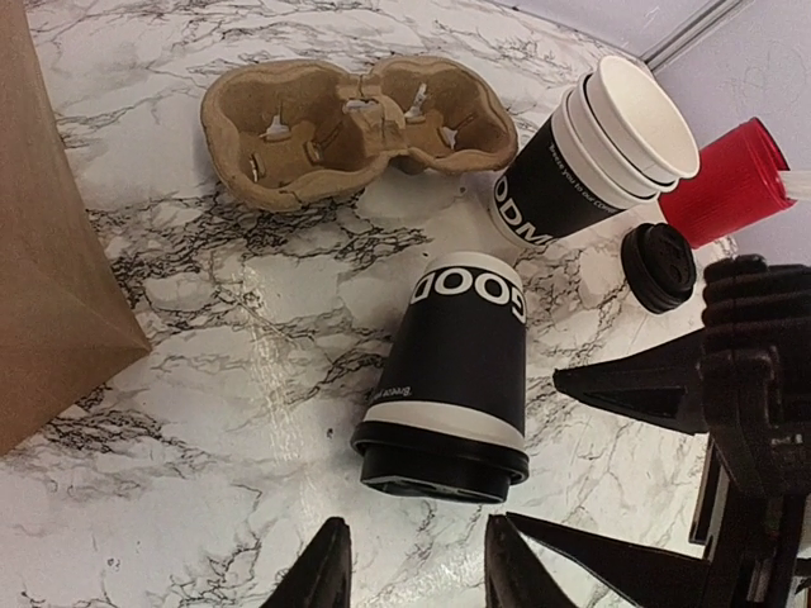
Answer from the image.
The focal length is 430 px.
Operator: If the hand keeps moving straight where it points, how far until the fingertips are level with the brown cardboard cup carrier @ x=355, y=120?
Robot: 20.5 cm
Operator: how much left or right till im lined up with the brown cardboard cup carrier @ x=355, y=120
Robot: left 3.7 cm
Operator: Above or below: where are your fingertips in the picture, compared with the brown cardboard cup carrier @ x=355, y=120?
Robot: below
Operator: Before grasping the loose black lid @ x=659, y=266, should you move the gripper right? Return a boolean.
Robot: true
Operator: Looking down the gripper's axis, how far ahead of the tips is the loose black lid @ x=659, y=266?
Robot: 27.1 cm
